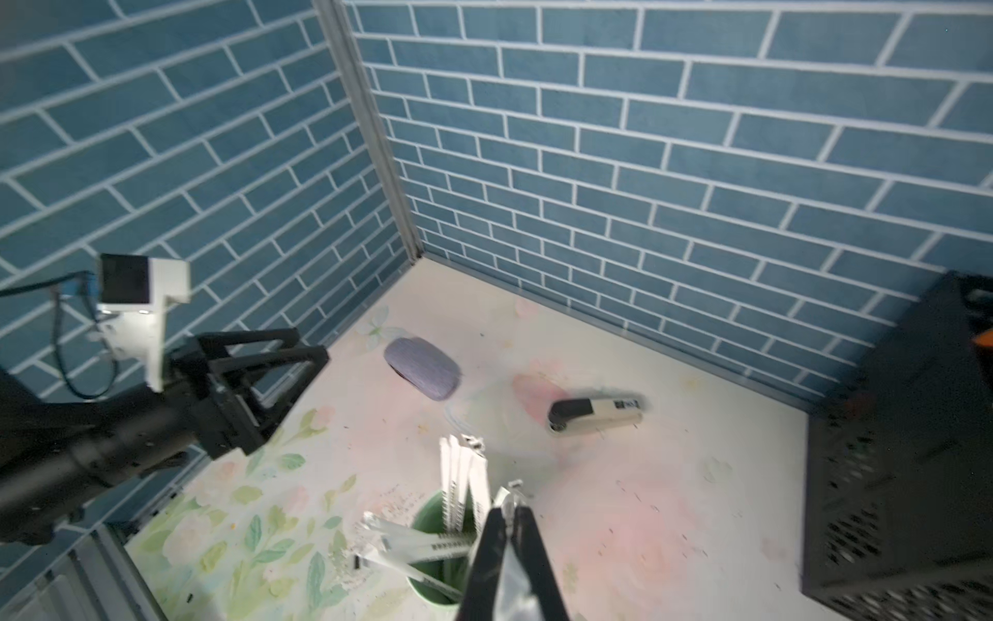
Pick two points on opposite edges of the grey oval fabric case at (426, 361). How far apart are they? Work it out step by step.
Actual size: about 8.4 cm
Edges: (410, 382), (437, 348)
Size in pixels = sqrt((437 - 410)^2 + (382 - 348)^2) = 43 px
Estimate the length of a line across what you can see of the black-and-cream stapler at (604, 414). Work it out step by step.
Actual size: about 15.7 cm
Edges: (547, 418), (643, 412)
Size in pixels = sqrt((643 - 547)^2 + (418 - 412)^2) = 96 px
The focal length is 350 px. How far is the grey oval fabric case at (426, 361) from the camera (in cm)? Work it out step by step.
Distance from the camera = focal length * actual size / size in pixels = 350 * 8.4 / 43 = 68.4 cm
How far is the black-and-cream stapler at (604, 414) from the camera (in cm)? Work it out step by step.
Distance from the camera = focal length * actual size / size in pixels = 350 * 15.7 / 96 = 57.2 cm
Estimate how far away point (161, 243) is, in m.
0.500
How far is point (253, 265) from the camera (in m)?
0.615
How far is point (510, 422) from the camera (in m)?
0.596
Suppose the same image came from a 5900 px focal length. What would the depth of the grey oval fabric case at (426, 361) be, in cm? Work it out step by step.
Distance from the camera = focal length * actual size / size in pixels = 5900 * 8.4 / 43 = 1152.6 cm
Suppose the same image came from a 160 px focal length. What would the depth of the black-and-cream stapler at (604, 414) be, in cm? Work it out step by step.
Distance from the camera = focal length * actual size / size in pixels = 160 * 15.7 / 96 = 26.2 cm
